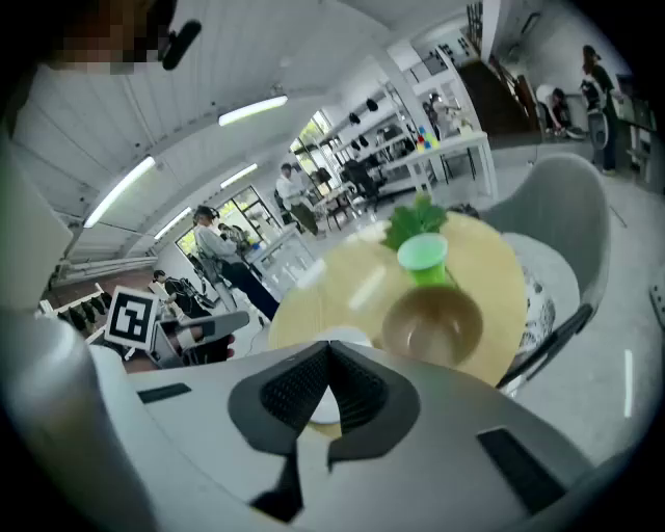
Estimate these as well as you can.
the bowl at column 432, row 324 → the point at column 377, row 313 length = 0.1 metres
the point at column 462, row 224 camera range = 0.3 metres
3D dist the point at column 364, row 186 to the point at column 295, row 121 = 3.1 metres
